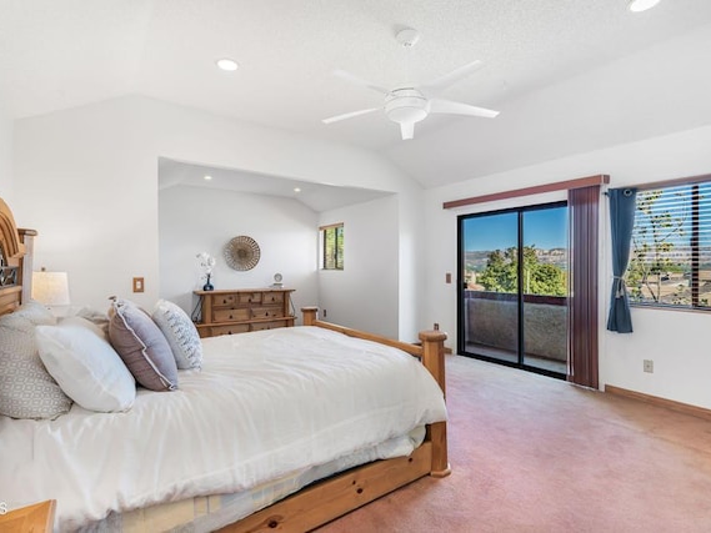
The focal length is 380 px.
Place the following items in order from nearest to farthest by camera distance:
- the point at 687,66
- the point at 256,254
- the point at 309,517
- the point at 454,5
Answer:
the point at 309,517 → the point at 454,5 → the point at 687,66 → the point at 256,254

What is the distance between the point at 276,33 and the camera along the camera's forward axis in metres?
2.29

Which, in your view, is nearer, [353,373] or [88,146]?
[353,373]

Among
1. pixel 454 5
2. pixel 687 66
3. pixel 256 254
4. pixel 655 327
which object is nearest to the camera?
pixel 454 5

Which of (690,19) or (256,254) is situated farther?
(256,254)

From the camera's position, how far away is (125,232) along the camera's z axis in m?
3.05

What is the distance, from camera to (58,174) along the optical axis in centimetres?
282

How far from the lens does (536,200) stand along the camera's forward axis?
423 cm

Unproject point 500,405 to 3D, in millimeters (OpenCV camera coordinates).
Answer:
(1276, 1221, 3309)

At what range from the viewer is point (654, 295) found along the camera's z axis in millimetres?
3429

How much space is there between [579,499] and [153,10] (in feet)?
11.4

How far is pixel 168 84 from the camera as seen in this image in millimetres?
2929

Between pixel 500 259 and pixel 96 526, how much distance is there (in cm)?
442

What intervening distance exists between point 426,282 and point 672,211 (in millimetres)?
2851

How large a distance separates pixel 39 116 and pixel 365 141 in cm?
299

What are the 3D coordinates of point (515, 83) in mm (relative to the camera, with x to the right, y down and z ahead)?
(1310, -1503, 3079)

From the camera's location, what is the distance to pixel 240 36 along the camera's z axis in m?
2.32

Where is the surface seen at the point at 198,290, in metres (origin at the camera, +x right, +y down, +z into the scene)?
(-2.35, 0.36, 5.59)

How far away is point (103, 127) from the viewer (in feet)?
9.74

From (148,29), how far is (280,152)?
1.81m

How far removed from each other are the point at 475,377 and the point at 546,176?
7.61 feet

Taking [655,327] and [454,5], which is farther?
[655,327]

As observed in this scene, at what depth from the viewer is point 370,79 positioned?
2.84m
